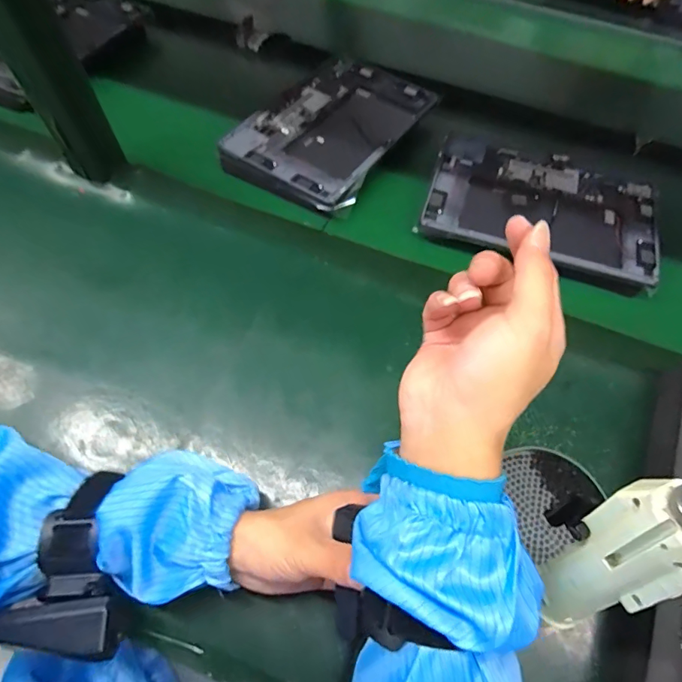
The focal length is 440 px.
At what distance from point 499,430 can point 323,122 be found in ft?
1.646

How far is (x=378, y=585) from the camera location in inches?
7.71

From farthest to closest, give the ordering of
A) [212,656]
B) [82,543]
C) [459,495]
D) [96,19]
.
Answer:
[96,19] → [212,656] → [82,543] → [459,495]

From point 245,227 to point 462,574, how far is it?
1.294 feet

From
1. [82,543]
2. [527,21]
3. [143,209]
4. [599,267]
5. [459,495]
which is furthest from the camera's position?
[527,21]

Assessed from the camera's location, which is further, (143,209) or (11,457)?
(143,209)

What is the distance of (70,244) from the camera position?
19.28 inches

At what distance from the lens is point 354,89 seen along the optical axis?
23.73 inches

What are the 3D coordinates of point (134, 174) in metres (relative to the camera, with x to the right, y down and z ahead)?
(-0.233, -0.189, 0.525)

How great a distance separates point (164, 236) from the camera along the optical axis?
477mm

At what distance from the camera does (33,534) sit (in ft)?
0.949

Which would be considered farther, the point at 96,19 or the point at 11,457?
the point at 96,19

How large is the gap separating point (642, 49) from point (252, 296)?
839 mm

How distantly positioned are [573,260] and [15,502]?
50.1 cm

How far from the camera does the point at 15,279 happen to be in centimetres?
48.2

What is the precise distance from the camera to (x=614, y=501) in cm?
19.3

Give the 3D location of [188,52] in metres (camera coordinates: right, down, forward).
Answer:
(-0.234, -0.450, 0.716)

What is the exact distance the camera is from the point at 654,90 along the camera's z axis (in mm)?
683

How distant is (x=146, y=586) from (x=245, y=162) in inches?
16.86

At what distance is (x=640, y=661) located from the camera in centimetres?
28.0

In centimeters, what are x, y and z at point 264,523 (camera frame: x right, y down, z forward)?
(-4.8, 11.7, 28.7)

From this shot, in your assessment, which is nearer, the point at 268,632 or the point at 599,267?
the point at 268,632

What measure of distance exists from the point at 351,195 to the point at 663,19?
0.733 m
